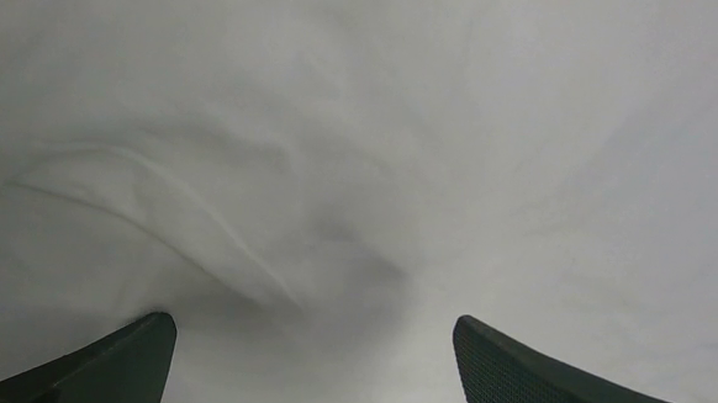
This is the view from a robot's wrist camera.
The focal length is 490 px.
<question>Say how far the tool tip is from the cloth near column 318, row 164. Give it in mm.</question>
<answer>49 mm</answer>
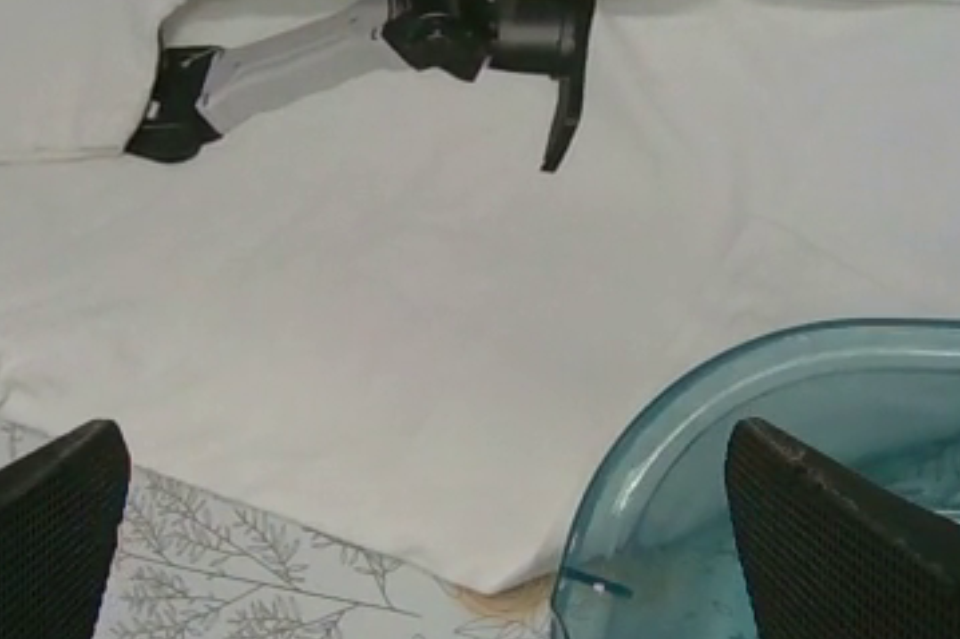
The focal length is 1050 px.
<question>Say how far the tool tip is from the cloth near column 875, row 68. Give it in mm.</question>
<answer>298 mm</answer>
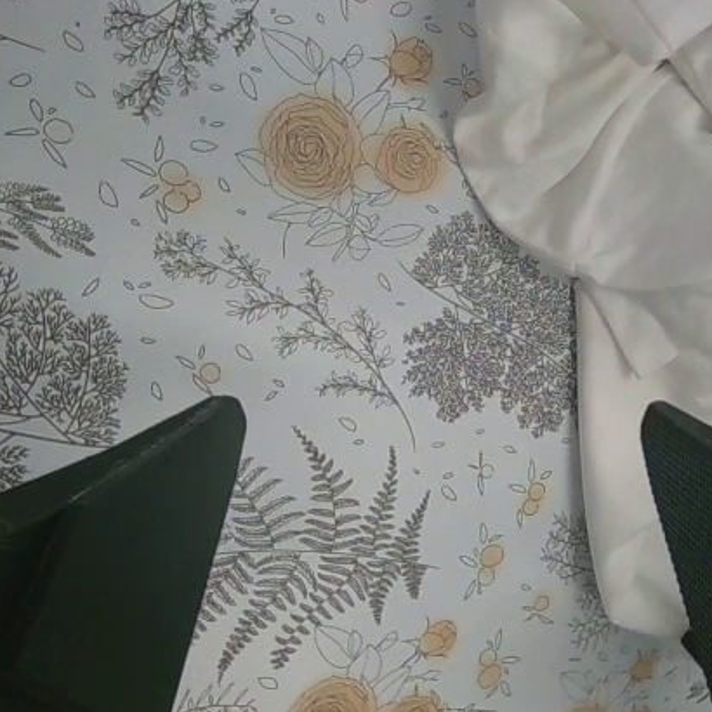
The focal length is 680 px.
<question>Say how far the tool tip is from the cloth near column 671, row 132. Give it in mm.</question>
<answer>191 mm</answer>
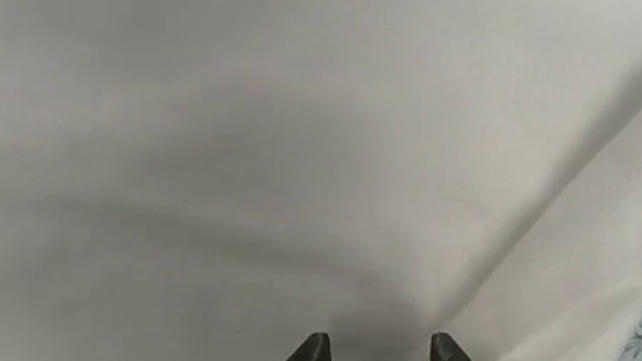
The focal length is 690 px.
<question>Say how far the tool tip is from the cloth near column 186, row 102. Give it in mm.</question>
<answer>64 mm</answer>
